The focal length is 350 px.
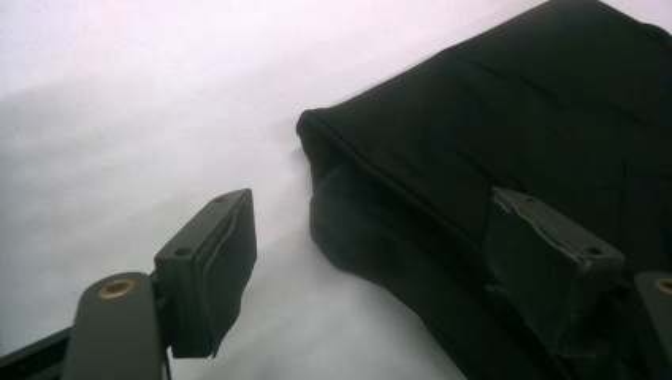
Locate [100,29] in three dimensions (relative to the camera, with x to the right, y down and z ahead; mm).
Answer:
(-111, -76, 161)

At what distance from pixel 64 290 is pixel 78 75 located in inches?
3.68

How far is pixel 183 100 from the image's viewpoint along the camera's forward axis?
15.0 centimetres

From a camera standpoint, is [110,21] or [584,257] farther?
[110,21]

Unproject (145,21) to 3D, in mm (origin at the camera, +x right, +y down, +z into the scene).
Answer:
(-93, -83, 167)

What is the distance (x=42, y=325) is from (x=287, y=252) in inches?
3.14

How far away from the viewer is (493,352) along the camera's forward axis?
95mm

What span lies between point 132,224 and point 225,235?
0.224ft

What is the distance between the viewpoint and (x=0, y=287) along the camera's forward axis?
11.0 centimetres

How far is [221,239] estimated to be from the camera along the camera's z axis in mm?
75

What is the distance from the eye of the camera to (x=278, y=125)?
0.151 meters

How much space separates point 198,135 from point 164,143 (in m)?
0.014

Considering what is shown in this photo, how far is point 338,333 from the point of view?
0.387ft

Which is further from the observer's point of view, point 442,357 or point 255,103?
point 255,103

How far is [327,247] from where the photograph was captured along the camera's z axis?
115 mm

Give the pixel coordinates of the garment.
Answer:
(515, 119)

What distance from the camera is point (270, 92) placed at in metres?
0.158
